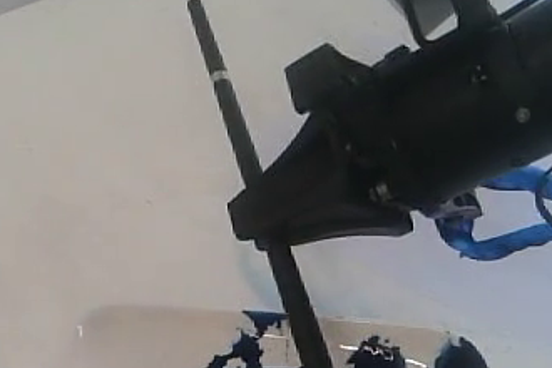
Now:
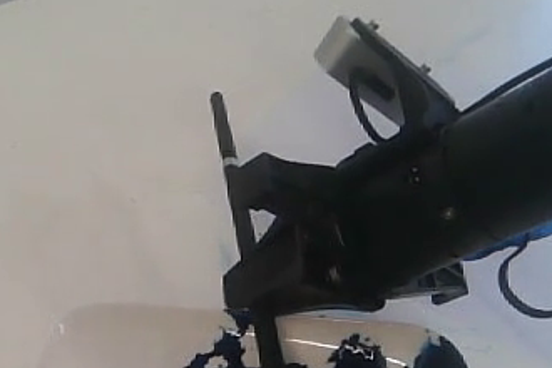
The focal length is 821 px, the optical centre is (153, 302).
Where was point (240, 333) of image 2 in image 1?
[258, 335]
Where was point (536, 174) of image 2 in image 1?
moved
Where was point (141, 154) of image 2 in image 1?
[158, 156]
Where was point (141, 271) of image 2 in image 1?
[159, 273]
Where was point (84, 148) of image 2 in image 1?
[101, 150]
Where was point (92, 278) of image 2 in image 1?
[110, 280]
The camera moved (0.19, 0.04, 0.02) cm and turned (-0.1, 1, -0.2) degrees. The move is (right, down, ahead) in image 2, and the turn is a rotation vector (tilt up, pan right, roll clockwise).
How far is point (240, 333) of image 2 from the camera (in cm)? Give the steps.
In image 1: (258, 335)
Lens distortion: small
Without the rotation = (258, 335) rotated by (0.1, -1, 0.2) degrees = (243, 334)
Parallax in x = 243 - 240 = 3 px, too small to triangulate
Depth: about 47.4 cm
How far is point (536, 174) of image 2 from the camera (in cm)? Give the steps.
In image 1: it moved, so can't triangulate
Depth: about 31.1 cm
